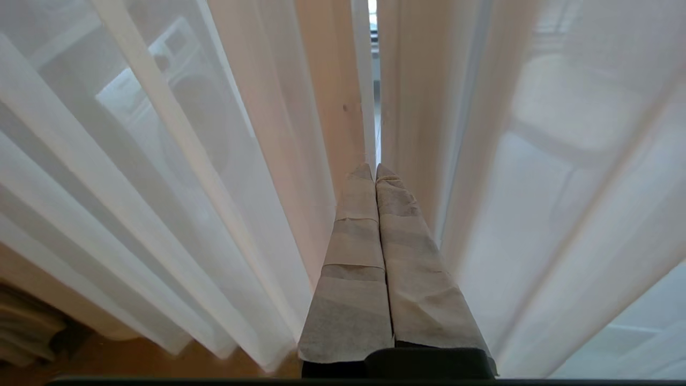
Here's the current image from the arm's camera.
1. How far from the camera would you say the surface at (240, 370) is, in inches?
around 49.3 inches
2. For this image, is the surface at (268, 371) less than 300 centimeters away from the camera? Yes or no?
yes
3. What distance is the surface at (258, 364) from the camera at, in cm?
around 121.7 centimeters
